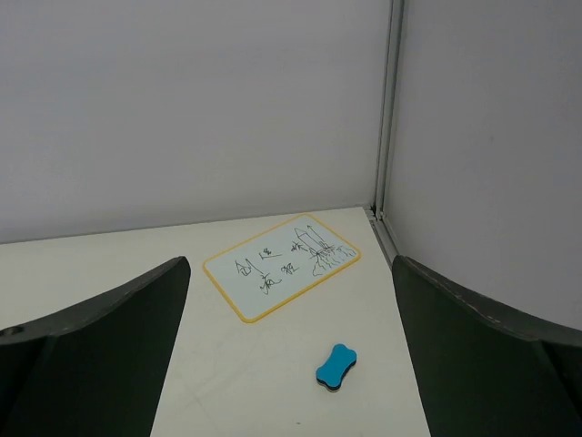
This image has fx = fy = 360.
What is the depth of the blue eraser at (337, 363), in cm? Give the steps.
Physical span ≈ 7.2 cm
Edge pixels: (324, 385), (348, 347)
Span in pixels = √((348 - 324)² + (385 - 347)²) = 45 px
Depth = focal length · physical span / span in pixels = 360 · 7.2 / 45 = 57.6 cm
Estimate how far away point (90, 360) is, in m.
0.079
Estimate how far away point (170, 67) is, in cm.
71.9
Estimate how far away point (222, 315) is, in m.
0.669
